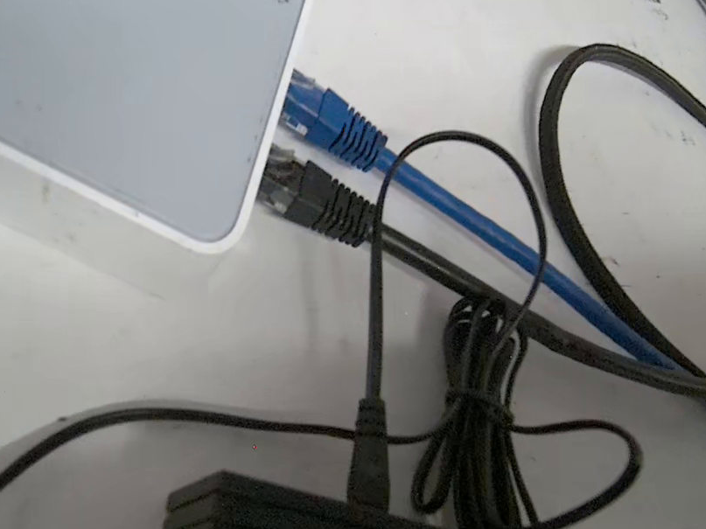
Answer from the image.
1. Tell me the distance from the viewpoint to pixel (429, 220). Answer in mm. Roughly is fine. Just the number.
195
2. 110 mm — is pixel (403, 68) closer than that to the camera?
No
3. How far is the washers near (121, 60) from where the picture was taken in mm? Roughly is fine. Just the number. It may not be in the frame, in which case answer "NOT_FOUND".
NOT_FOUND
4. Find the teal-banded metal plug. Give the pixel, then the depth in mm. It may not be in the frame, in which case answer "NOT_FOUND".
NOT_FOUND
